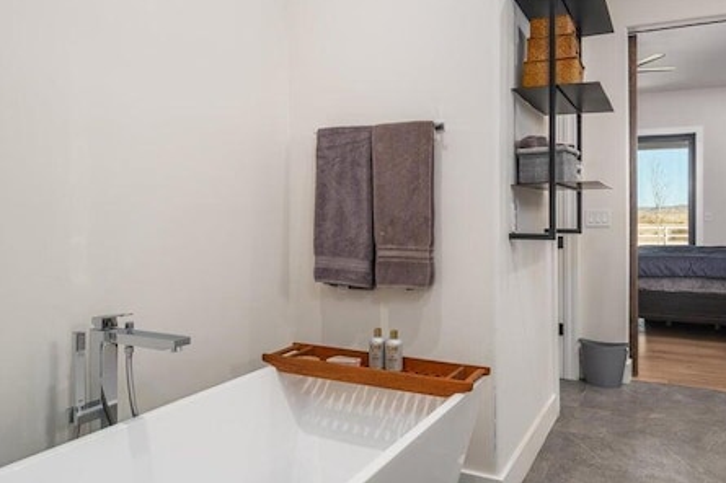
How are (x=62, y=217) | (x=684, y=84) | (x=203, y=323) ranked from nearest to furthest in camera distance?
(x=62, y=217), (x=203, y=323), (x=684, y=84)

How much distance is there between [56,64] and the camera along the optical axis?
4.81 ft

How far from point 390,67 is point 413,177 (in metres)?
0.48

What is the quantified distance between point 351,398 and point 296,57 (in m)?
1.47

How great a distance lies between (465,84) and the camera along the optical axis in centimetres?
210

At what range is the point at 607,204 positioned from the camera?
12.4 feet

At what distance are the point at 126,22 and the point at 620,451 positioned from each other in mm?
2698

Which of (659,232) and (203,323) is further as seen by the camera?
(659,232)

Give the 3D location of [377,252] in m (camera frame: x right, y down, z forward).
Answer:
(0.06, 0.04, 2.16)

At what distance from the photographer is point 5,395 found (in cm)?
135

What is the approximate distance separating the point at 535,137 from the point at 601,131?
1782 millimetres

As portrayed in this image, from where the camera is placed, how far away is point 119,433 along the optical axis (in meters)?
1.40

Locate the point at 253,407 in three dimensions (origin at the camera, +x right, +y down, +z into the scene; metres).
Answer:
(-0.37, 0.57, 1.87)

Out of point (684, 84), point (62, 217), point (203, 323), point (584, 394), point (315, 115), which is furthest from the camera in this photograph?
point (684, 84)

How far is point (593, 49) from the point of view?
149 inches

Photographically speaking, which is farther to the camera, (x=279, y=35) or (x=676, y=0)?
(x=676, y=0)

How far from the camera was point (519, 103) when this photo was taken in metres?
2.38

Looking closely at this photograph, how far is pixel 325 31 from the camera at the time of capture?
2.37 metres

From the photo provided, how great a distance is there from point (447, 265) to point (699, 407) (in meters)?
2.13

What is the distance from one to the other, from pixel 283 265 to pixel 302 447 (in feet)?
2.51

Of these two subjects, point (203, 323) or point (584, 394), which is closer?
point (203, 323)

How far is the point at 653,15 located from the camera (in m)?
3.57

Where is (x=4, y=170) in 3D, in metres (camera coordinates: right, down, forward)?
(-0.87, -0.17, 1.35)
